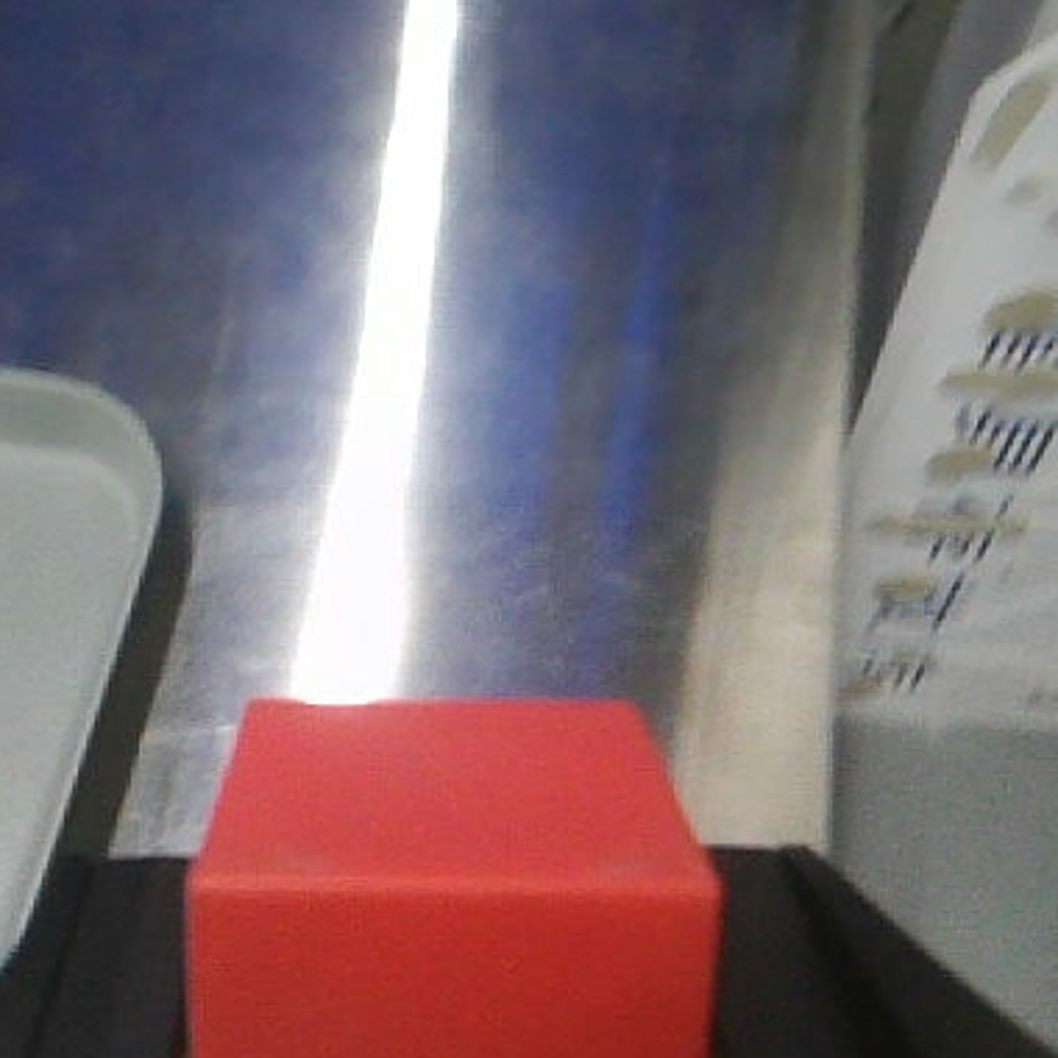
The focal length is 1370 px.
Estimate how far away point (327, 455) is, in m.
0.313
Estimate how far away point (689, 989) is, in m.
0.090
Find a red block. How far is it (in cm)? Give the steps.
Pixel: (455, 900)
Endpoints: (190, 995), (708, 995)
Size in pixels = 708 - 190 = 518 px
Real size: about 3.3 cm
Distance = focal length * real size / size in pixels = 1370 * 3.3 / 518 = 8.7 cm
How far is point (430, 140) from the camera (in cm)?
36.0
